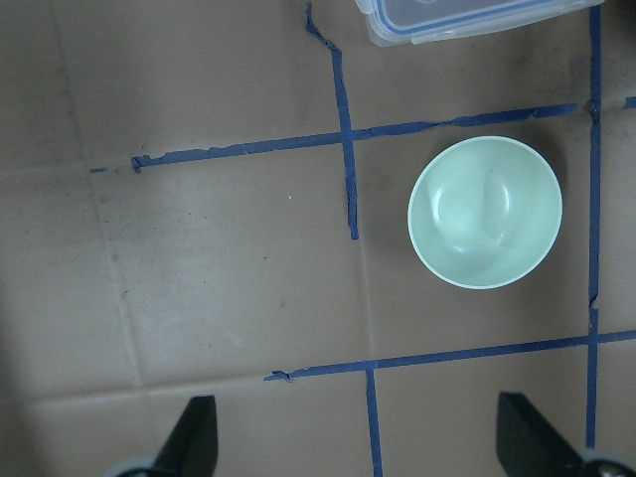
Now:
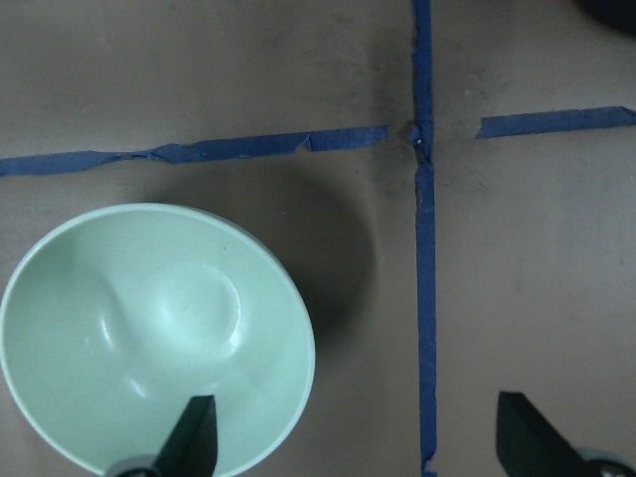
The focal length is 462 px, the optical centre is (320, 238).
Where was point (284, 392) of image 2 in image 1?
[535, 239]
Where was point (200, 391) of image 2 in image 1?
[471, 253]
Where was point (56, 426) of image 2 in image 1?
[421, 258]
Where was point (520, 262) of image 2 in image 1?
out of view
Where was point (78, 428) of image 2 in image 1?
[426, 262]
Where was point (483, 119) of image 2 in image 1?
[626, 98]
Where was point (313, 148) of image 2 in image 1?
[538, 116]
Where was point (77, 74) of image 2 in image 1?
[420, 81]
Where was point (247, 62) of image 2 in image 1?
[507, 72]
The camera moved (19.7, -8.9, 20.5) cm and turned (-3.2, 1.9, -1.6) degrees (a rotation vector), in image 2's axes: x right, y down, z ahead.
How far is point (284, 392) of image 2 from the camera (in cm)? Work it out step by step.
Same point in image 1: (535, 239)
Lens distortion: small
Corrected for the turn = (535, 239) rotated by (3.2, -1.9, 1.6) degrees = (517, 219)
Disparity in x = 517 - 284 = 233 px
Pixels from centre = 517 - 320 = 197 px
Depth = (focal length * move right - pixels from centre * move ahead) / disparity = (462 * 19.7 - 197 * 20.5) / 233 = (9101.4 - 4038.5) / 233 = 5062.9 / 233 = 21.7 cm
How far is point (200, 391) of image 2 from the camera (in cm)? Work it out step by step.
Same point in image 1: (471, 253)
Lens distortion: small
Corrected for the turn = (471, 253) rotated by (3.2, -1.9, 1.6) degrees = (454, 231)
Disparity in x = 454 - 200 = 254 px
Pixels from centre = 454 - 320 = 134 px
Depth = (focal length * move right - pixels from centre * move ahead) / disparity = (462 * 19.7 - 134 * 20.5) / 254 = (9101.4 - 2747) / 254 = 6354.4 / 254 = 25.0 cm
